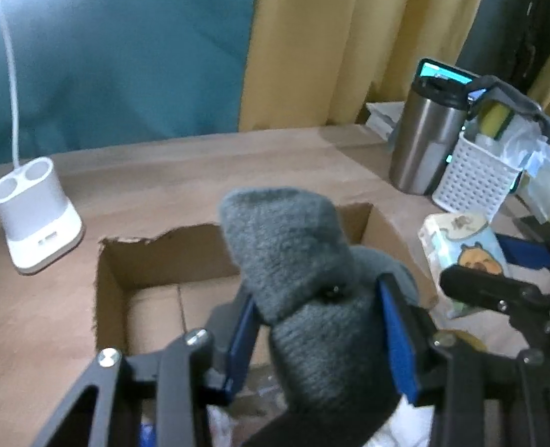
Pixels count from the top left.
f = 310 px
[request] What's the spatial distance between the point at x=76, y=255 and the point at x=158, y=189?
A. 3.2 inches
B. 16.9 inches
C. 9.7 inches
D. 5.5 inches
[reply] D.
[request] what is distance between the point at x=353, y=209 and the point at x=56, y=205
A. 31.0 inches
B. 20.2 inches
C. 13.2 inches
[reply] C.
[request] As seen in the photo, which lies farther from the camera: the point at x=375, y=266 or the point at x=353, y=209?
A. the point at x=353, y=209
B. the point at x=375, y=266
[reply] A.
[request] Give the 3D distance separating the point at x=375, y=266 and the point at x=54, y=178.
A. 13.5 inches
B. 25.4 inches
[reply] A.
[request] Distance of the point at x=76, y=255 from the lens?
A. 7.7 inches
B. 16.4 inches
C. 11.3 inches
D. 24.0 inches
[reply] C.
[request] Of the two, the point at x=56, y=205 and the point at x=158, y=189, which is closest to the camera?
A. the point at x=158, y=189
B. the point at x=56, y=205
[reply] B.
